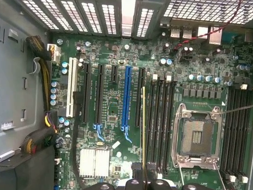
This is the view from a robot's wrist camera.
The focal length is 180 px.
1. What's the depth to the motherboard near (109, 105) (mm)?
282
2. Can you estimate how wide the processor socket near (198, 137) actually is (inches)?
3.0
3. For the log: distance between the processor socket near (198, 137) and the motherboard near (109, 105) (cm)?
14.8
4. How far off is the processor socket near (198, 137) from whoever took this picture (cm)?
29.0
